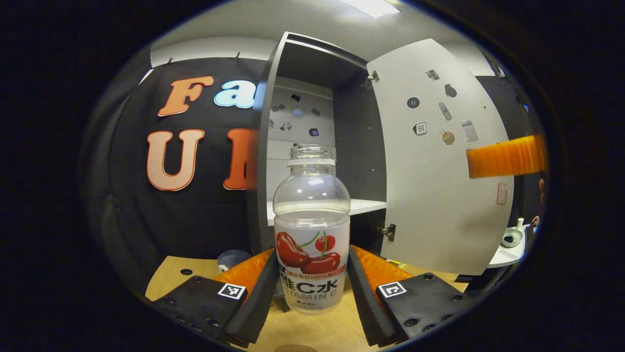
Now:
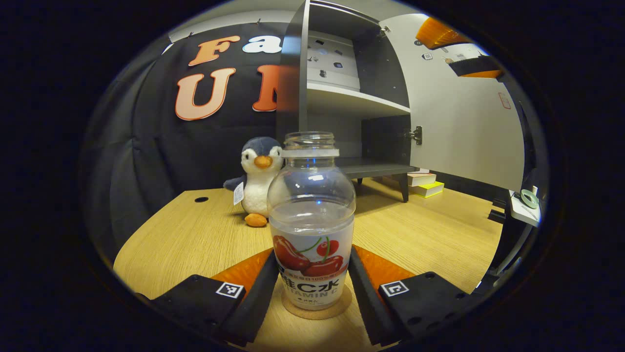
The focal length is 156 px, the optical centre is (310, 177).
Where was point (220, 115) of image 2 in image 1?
[191, 189]
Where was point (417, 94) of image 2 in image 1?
[398, 187]
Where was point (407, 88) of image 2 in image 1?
[387, 175]
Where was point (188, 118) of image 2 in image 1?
[160, 186]
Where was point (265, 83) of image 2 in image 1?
[235, 155]
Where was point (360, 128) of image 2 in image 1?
hidden
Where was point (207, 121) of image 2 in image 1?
[179, 194]
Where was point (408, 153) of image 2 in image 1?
[380, 246]
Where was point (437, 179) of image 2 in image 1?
hidden
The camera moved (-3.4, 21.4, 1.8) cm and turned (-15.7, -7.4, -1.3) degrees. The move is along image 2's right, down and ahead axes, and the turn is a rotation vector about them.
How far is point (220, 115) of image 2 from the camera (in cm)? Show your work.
Same point in image 1: (191, 189)
Lens distortion: too large to triangulate
Estimated depth ≈ 57.5 cm
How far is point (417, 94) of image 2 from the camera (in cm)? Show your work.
Same point in image 1: (398, 187)
Lens distortion: too large to triangulate
Estimated depth ≈ 31.9 cm
